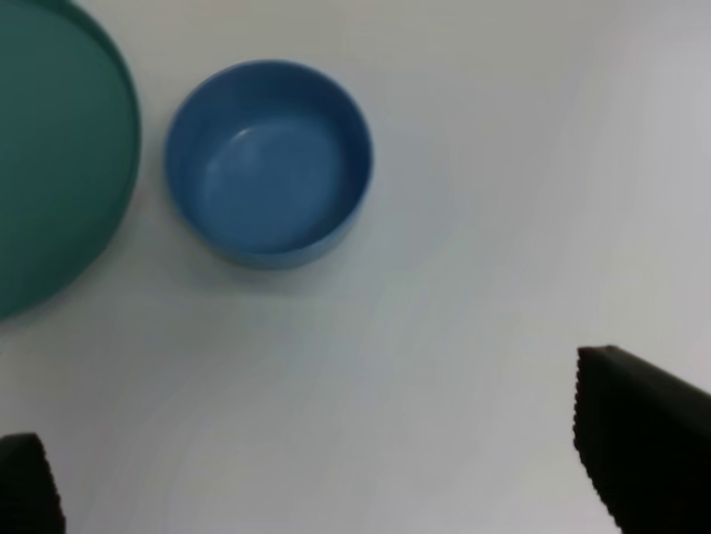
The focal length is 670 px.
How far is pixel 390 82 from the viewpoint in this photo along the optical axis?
1.465ft

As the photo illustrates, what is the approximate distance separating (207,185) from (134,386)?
0.412 ft

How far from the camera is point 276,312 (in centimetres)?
40.3

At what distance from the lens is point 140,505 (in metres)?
0.369

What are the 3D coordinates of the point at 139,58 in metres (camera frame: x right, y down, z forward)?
(-0.143, -0.137, 0.448)

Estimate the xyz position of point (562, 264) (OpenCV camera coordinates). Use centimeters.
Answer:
(12.5, -0.2, 41.5)

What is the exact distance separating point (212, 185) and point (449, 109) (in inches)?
6.30

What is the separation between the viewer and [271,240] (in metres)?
0.409

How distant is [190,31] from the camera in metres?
0.454

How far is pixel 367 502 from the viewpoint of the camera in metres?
0.373

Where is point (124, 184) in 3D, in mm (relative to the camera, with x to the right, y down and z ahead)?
(-142, -51, 414)

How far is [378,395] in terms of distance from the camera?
1.280ft

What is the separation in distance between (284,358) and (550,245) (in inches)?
6.94

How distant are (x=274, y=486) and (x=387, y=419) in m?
0.072

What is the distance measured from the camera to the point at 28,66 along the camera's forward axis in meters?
0.436

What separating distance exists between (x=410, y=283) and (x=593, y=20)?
8.87 inches

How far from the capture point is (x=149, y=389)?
38.7cm

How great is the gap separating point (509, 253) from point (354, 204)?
10.0cm
